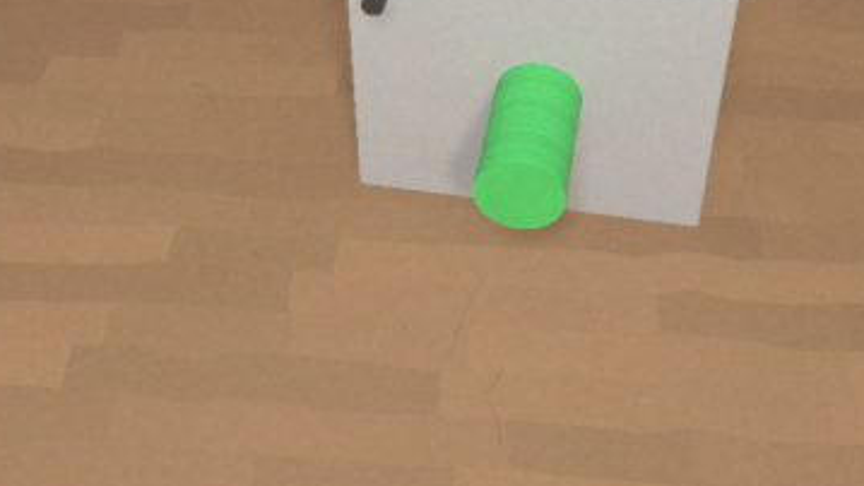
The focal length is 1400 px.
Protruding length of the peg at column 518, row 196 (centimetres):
3.9
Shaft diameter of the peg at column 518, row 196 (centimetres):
2.4
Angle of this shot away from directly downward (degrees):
42
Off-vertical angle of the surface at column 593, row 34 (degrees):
0
